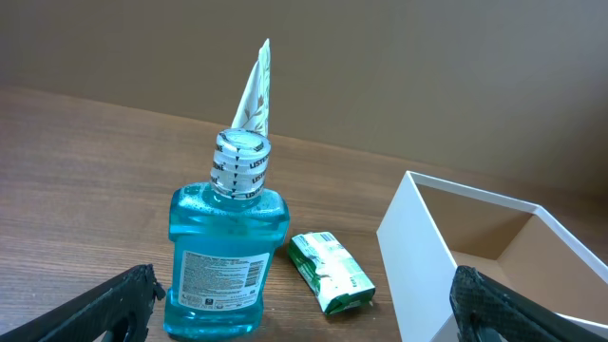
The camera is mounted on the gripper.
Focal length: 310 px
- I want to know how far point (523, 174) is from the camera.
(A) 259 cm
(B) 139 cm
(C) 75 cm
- (C) 75 cm
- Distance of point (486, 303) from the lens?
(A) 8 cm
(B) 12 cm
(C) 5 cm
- (A) 8 cm
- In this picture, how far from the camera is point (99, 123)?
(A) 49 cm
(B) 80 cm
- (A) 49 cm
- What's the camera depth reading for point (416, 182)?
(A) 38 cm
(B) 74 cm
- (A) 38 cm
